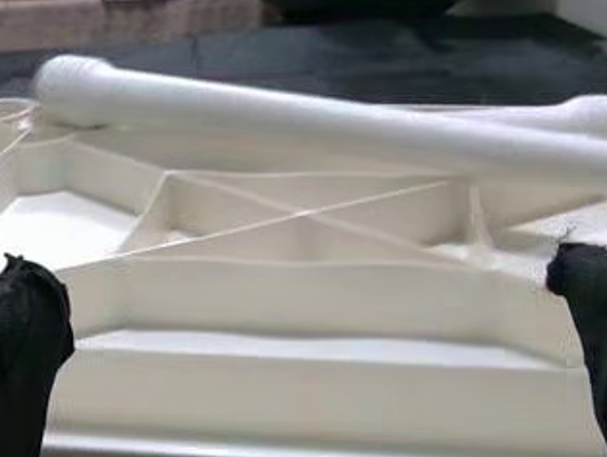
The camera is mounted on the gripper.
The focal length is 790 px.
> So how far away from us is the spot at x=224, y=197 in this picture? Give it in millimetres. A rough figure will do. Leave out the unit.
331
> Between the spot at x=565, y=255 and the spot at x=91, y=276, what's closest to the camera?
spot at x=565, y=255
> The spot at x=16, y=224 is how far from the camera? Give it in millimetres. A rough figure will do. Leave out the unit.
361
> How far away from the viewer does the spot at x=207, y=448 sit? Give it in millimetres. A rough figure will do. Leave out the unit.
184
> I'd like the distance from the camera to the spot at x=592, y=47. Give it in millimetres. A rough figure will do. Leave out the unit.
763
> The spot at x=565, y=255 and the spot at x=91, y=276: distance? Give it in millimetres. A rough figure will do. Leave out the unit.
182
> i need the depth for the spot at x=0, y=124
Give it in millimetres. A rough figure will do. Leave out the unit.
429
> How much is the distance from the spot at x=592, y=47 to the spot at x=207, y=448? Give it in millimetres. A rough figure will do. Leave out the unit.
691
